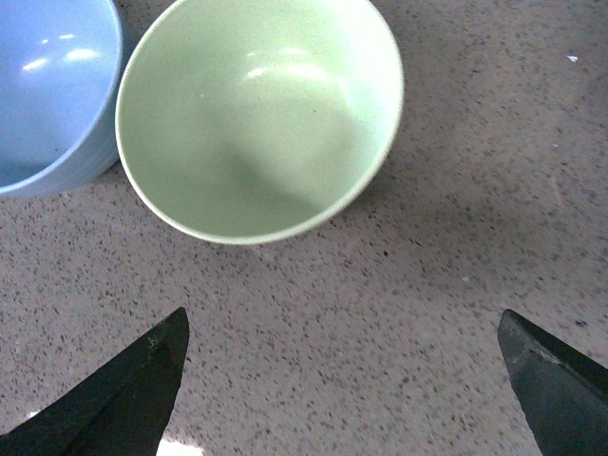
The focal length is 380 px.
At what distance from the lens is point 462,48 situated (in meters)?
0.212

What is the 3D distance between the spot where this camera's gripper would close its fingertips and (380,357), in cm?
10.6

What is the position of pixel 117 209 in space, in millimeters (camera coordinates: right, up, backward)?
(-119, 15, -239)

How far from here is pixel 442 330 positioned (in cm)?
18.9

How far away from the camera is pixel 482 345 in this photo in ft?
0.606

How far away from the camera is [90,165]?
0.654 ft

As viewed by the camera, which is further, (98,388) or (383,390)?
(383,390)

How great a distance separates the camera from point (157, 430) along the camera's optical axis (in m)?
0.083

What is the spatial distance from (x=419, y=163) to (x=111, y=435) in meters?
0.185

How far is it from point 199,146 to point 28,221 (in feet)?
0.449

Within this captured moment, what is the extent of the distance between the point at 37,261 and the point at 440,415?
10.14 inches

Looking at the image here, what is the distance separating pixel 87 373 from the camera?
22.3 cm

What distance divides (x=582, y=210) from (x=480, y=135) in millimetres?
62

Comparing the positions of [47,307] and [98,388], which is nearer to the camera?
[98,388]

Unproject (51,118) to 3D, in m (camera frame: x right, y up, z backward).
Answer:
(-0.170, 0.077, -0.252)

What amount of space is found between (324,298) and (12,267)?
0.208 metres

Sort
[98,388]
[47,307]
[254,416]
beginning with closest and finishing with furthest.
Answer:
1. [98,388]
2. [254,416]
3. [47,307]

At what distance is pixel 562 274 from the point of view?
18.3 centimetres

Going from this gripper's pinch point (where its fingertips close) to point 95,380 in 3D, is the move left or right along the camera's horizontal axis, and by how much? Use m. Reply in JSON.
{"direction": "left", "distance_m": 0.047}

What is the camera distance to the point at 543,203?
190mm

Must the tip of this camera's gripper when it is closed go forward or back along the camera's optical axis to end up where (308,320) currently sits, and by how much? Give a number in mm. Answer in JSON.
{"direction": "forward", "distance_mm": 103}

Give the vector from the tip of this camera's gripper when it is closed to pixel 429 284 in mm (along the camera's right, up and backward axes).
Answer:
(57, -4, -94)

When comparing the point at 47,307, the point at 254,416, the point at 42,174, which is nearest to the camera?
the point at 42,174

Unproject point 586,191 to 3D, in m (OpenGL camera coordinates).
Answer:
(0.141, 0.021, -0.187)

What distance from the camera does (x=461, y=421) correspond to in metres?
0.181

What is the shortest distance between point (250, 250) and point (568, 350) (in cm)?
16.3

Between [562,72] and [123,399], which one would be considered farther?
[562,72]
